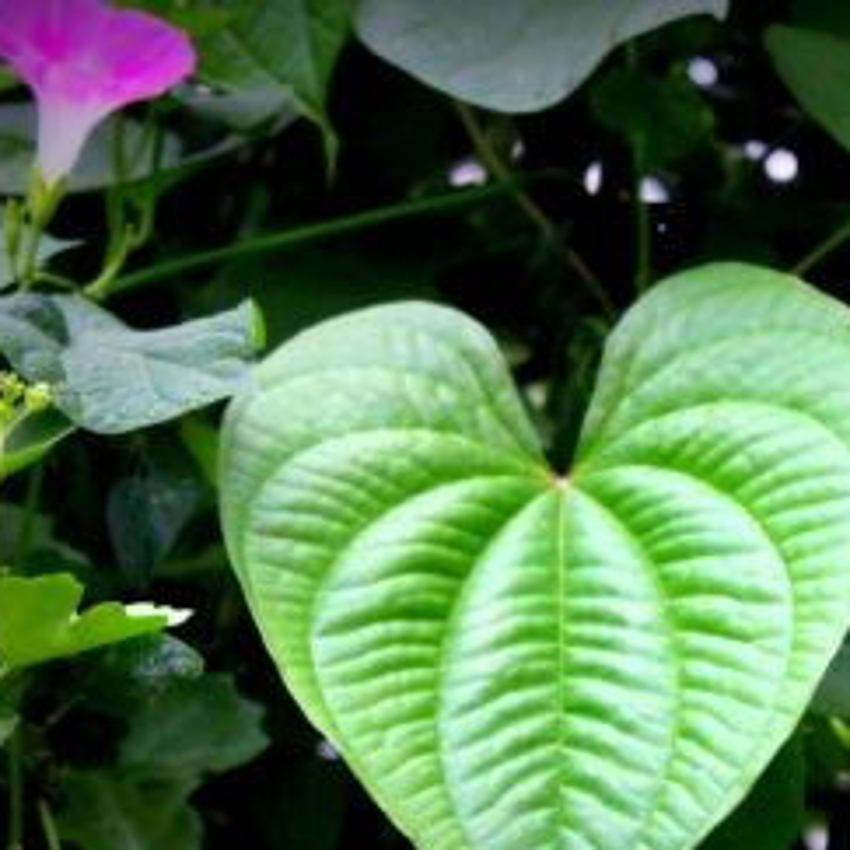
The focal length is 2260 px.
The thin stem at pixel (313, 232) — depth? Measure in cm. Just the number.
45.2
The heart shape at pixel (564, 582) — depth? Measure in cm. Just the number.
37.2
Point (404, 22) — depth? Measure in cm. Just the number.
43.6
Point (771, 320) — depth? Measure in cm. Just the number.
39.5
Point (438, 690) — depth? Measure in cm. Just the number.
36.1
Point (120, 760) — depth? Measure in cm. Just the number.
39.5
